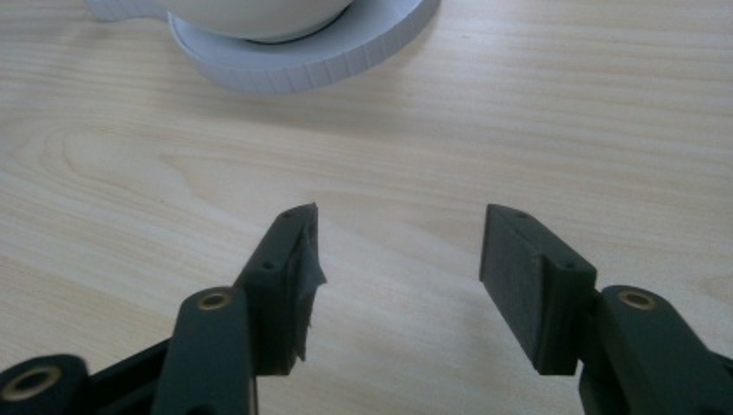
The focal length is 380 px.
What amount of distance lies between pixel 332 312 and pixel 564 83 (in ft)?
0.470

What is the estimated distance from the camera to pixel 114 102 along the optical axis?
219 mm

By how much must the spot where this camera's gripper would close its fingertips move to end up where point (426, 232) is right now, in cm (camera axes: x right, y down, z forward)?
(1.5, 0.3, 3.5)

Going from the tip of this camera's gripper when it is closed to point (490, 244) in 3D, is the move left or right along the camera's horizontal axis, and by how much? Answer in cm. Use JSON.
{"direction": "right", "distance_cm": 2.5}

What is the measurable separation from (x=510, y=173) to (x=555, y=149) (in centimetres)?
2.2

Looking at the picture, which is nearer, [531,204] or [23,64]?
[531,204]

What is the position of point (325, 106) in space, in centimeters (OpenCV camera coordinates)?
(-2.0, -5.1, 18.9)

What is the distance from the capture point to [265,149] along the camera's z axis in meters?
0.182

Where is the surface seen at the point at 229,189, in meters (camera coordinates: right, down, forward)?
(-0.063, -0.008, 0.174)

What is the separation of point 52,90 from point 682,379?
31.9 cm

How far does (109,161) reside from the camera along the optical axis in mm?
196

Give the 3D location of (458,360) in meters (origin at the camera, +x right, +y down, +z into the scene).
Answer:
(0.031, 0.051, 0.124)

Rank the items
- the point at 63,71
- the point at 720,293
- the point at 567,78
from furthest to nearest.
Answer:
the point at 63,71 > the point at 567,78 > the point at 720,293

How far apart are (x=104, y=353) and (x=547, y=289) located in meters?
0.161

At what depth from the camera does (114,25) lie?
0.261m

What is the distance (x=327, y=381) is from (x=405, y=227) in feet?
0.206

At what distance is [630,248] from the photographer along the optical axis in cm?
13.1

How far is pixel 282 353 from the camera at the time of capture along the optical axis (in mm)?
73

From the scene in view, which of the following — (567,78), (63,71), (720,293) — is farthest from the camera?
(63,71)

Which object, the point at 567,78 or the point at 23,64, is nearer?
the point at 567,78

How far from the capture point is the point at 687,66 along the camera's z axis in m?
0.163

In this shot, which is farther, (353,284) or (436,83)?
(436,83)

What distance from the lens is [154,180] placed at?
0.185m

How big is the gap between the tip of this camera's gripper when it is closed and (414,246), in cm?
3.6

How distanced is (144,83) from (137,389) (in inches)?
8.46

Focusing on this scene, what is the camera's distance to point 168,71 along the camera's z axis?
22.4cm

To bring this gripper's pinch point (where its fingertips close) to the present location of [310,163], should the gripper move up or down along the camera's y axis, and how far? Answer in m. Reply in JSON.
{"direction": "up", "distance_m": 0.027}
